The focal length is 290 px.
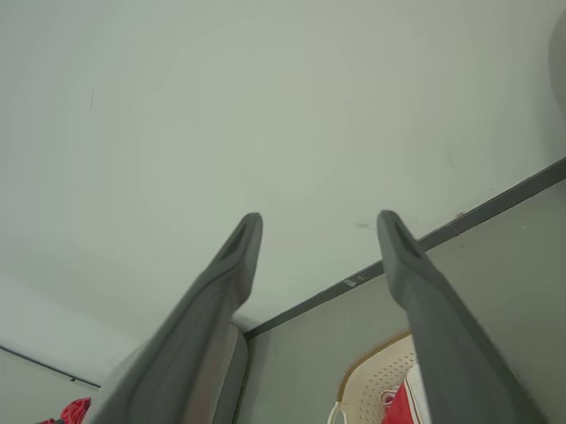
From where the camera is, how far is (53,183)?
78.0cm

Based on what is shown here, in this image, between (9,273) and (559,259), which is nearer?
(559,259)

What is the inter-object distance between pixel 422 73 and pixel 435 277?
46.5cm

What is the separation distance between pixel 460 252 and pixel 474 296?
112 millimetres

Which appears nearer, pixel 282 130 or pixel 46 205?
pixel 282 130

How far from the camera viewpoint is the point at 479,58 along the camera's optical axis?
401 millimetres

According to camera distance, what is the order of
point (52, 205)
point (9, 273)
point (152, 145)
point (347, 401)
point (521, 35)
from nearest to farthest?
point (521, 35) < point (347, 401) < point (152, 145) < point (52, 205) < point (9, 273)

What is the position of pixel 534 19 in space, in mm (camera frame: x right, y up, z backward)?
(342, 264, -352)

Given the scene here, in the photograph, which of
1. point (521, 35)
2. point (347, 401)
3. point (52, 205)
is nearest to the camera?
point (521, 35)

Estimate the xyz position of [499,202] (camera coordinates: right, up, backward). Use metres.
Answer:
(0.454, 0.021, -0.569)

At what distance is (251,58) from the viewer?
47.8cm

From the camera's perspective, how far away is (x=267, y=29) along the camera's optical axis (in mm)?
443

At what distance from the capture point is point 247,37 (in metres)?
0.457

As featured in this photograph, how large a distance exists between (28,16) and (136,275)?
31.33 inches

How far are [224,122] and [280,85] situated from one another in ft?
0.461

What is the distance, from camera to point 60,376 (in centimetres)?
162.6

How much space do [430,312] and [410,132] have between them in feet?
1.674

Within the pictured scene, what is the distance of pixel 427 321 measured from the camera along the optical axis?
0.067m

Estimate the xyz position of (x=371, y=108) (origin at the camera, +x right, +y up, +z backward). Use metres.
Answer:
(0.156, 0.182, -0.491)

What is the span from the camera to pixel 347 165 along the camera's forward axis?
1.919ft

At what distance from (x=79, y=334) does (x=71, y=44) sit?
1.407 metres

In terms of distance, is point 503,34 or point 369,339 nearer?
point 503,34

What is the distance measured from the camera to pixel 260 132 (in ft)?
1.882
